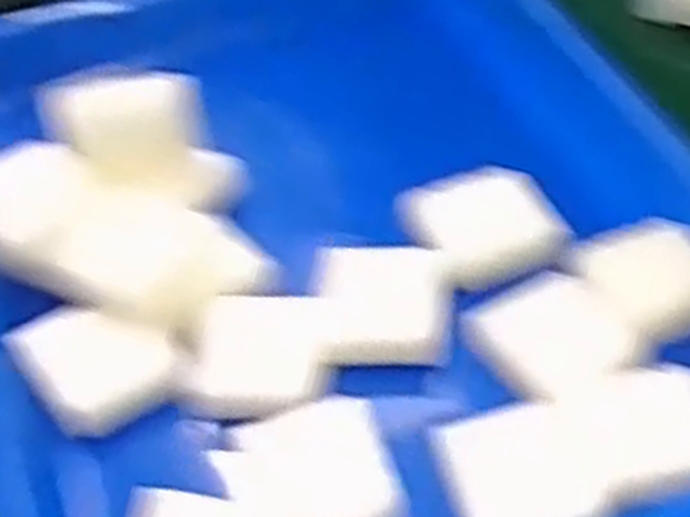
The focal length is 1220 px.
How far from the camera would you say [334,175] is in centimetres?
57.6

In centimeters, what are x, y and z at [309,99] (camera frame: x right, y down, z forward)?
(-1.4, -7.1, 56.2)

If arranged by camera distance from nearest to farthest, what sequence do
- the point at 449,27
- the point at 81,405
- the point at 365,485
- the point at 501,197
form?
1. the point at 365,485
2. the point at 81,405
3. the point at 501,197
4. the point at 449,27

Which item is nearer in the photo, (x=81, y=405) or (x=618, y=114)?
(x=81, y=405)

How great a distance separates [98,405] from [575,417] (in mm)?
144

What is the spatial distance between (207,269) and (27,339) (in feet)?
0.19

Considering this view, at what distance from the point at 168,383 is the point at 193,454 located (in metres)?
0.02

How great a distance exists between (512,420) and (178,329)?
0.362 feet

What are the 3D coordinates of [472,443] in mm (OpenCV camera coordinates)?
(37, 54, 353)

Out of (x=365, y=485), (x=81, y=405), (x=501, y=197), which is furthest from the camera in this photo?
(x=501, y=197)

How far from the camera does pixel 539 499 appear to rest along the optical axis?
13.30 inches

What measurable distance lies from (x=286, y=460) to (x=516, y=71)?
21.1 cm

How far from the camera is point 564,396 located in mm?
360

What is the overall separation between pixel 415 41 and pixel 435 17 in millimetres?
18

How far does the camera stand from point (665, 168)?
0.42 meters

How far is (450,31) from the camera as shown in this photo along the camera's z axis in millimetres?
531

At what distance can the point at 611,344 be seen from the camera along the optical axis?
37.1 centimetres

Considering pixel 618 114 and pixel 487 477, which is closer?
pixel 487 477

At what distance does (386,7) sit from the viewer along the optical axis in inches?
21.81

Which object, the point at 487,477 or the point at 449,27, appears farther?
the point at 449,27

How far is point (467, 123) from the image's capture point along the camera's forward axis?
54.0 cm

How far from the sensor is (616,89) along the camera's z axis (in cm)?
44.5

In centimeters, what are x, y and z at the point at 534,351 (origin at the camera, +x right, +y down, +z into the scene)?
(5.9, 2.9, 37.4)
